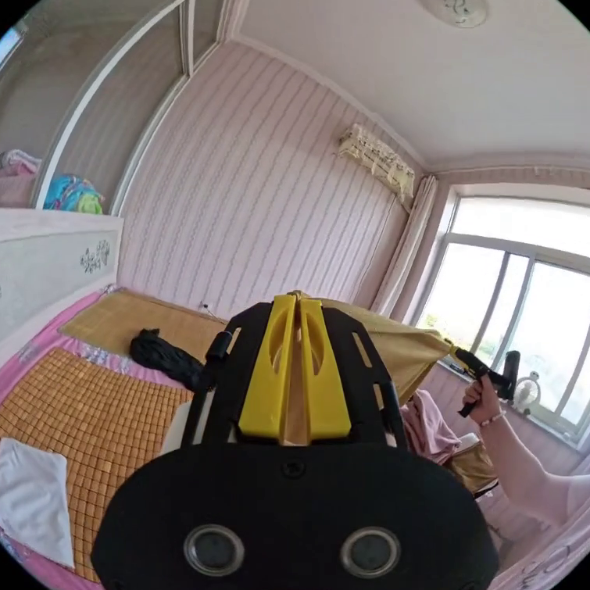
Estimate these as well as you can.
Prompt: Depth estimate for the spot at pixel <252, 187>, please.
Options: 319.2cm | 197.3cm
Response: 197.3cm

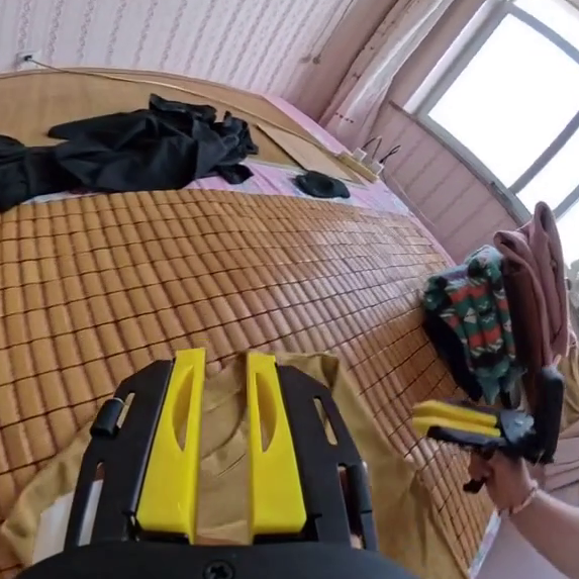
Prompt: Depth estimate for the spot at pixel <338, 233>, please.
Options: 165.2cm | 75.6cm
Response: 75.6cm

